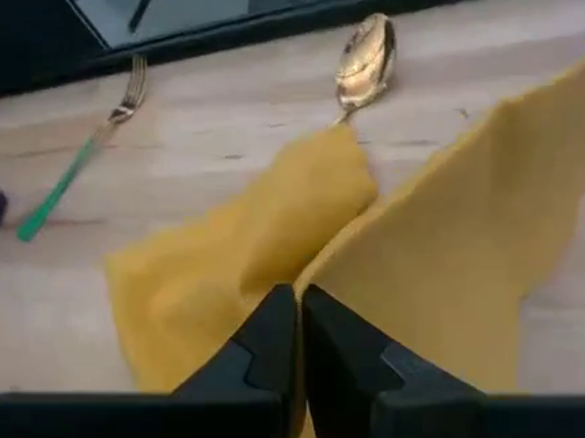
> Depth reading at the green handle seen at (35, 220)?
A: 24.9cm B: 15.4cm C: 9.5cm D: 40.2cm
D
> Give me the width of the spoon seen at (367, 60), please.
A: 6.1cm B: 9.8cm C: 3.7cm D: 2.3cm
C
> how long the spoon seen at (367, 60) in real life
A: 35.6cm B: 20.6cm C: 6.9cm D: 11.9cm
C
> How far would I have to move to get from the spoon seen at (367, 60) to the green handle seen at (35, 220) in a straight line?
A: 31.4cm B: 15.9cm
A
